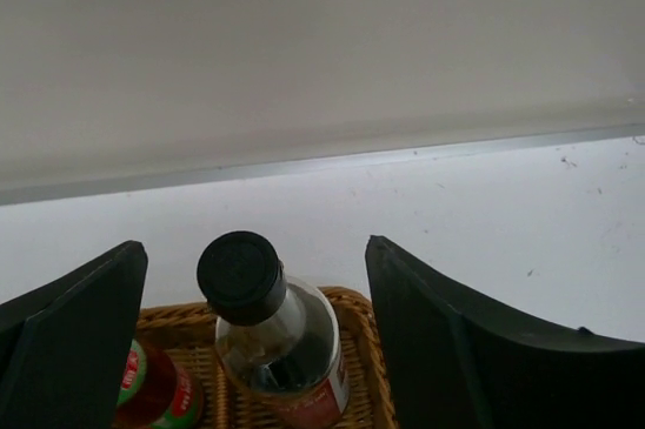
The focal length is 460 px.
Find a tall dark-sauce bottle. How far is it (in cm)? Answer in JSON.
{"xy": [280, 355], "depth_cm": 22.2}
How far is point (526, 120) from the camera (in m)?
0.507
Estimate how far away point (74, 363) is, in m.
0.096
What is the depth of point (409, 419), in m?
0.105
